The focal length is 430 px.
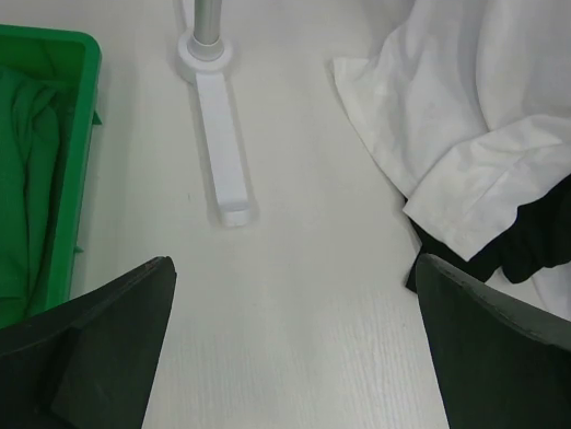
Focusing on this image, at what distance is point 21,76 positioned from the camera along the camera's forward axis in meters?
0.384

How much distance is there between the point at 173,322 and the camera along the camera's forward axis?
37.1cm

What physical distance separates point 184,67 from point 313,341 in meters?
0.295

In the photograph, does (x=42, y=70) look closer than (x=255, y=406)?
No

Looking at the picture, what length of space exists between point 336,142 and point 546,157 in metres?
0.204

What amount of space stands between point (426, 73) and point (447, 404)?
397mm

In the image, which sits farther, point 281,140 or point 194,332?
point 281,140

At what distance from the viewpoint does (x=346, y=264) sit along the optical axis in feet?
1.353

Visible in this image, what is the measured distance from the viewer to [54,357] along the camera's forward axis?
0.253 feet

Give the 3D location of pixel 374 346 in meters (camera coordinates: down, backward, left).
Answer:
(0.122, -0.394, -0.083)

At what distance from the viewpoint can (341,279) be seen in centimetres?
40.7

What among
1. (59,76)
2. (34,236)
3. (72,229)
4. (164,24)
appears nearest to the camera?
(72,229)

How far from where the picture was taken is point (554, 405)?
2.72 inches

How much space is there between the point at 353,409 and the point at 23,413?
0.351 metres

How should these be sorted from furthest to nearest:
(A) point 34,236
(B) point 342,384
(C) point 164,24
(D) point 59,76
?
(C) point 164,24 > (D) point 59,76 > (B) point 342,384 > (A) point 34,236

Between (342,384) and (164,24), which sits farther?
(164,24)

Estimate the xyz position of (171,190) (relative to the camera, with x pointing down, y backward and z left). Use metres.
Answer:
(-0.022, -0.406, 0.108)

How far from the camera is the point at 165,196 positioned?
404 mm

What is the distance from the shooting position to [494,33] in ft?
1.271

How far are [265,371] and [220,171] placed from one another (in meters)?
0.184

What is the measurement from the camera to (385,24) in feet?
1.677

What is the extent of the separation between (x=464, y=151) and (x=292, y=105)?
18.1cm

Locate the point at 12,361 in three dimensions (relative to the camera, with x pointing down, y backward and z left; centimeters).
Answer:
(2.3, -6.6, 4.2)
